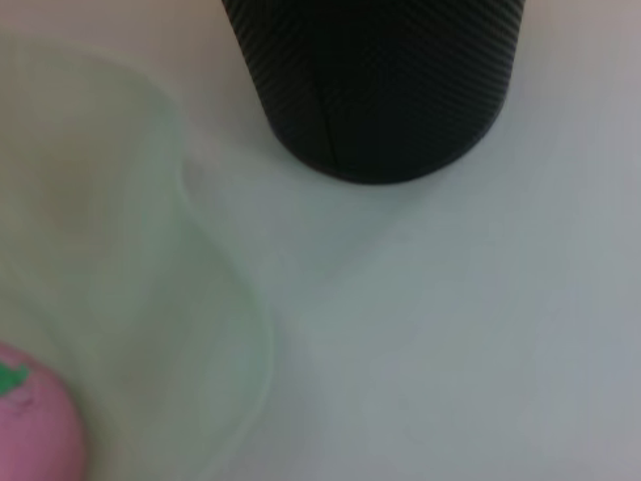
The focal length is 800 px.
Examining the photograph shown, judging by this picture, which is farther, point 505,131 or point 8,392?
point 505,131

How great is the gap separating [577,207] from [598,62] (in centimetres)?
4.8

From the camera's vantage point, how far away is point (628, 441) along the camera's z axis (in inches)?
8.32

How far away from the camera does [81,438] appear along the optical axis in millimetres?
208

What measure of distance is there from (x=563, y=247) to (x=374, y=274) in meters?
0.054

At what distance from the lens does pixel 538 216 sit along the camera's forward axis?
23.5 centimetres

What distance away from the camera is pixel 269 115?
243 mm

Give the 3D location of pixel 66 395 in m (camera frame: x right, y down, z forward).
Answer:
(-0.067, 0.041, 0.210)

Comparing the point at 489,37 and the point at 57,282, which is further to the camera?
the point at 57,282

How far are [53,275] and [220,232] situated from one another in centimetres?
5.3

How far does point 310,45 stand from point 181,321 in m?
0.075

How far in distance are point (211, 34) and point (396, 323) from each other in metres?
0.117

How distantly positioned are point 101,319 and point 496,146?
128 millimetres

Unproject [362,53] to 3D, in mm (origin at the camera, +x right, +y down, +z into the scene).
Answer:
(9, -42, 179)

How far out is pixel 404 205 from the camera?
0.241 m

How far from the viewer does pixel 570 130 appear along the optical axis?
24.3cm

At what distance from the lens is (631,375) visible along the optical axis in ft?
0.711

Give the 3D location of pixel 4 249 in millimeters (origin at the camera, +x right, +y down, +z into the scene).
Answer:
(-99, 3, 250)

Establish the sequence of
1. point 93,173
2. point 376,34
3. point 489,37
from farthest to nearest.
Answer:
point 93,173, point 489,37, point 376,34

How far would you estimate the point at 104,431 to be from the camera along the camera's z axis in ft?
0.736

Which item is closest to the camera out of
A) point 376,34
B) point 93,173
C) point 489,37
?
point 376,34

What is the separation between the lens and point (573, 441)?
0.213m

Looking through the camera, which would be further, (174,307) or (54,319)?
(54,319)
